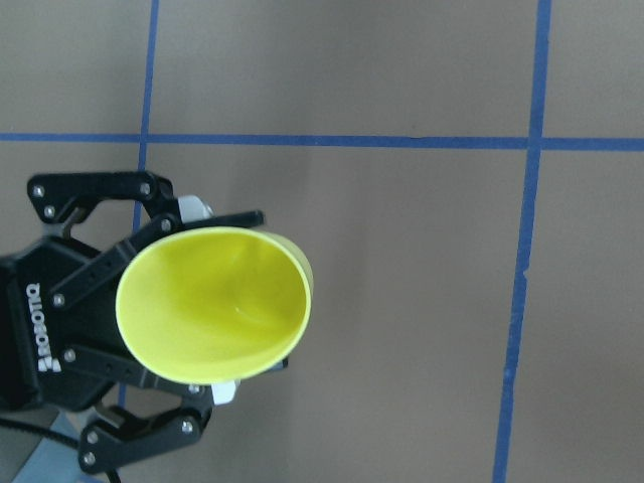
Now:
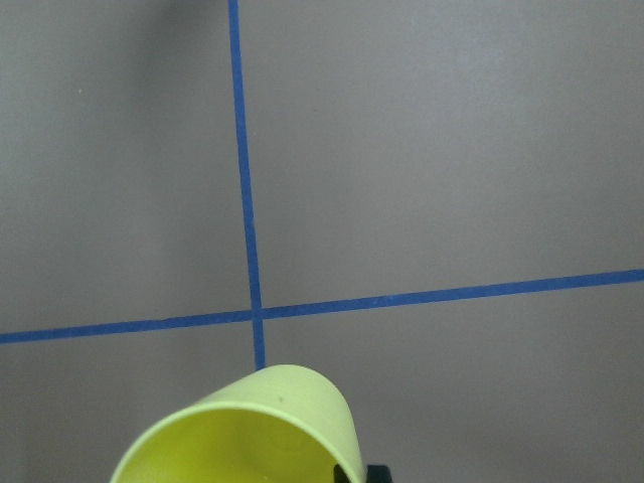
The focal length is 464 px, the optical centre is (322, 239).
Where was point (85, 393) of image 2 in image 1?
[325, 203]
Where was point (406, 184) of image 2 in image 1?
out of view
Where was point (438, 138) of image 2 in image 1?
out of view
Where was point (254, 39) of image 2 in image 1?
out of view
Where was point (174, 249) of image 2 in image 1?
[444, 60]
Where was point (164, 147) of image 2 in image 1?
out of view
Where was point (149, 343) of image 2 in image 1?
[400, 161]
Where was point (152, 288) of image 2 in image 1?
[412, 102]
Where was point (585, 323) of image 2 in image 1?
out of view
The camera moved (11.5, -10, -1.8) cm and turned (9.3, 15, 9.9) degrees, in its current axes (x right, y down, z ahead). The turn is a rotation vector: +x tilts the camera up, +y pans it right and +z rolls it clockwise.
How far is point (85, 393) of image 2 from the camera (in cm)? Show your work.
In image 1: (325, 203)
Lens distortion: small
With the camera's turn undone = (325, 203) rotated by (-9.3, -15, -9.9) degrees = (201, 289)
Parallax in x = 201 - 85 = 116 px
Pixels from centre = 201 - 322 = -121 px
Depth = (focal length × move right - pixels from centre × move ahead) / parallax = (464 × 11.5 - (-121) × (-1.8)) / 116 = (5336 - 217.8) / 116 = 5118.2 / 116 = 44.1 cm
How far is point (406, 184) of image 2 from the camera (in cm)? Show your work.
In image 1: out of view, so can't triangulate
Estimated depth ≈ 42.1 cm
